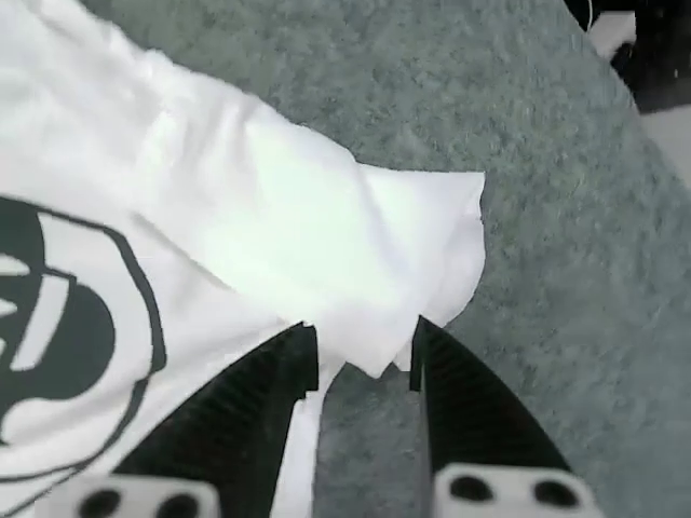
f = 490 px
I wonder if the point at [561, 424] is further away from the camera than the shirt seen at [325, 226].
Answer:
yes
